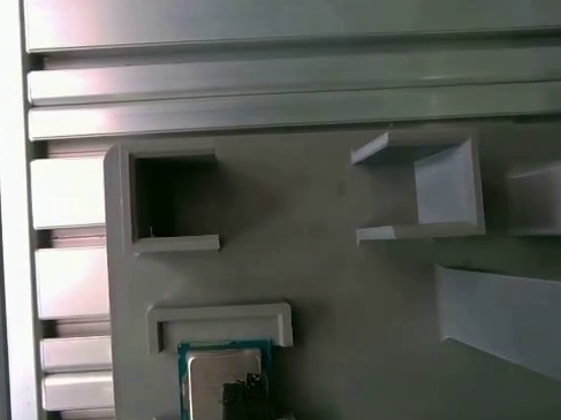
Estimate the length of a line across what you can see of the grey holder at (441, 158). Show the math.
True size: about 3.8 cm
Opposite edges: (414, 131), (421, 238)
Size in pixels = sqrt((421 - 414)^2 + (238 - 131)^2) = 107 px
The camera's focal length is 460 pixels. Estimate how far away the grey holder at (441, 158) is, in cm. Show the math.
Distance from the camera = focal length * true size / size in pixels = 460 * 3.8 / 107 = 16.3 cm
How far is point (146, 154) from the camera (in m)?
0.16
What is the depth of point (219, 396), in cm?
17.6
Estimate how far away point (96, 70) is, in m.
0.20
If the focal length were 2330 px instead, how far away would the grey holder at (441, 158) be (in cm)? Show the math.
Distance from the camera = focal length * true size / size in pixels = 2330 * 3.8 / 107 = 82.7 cm
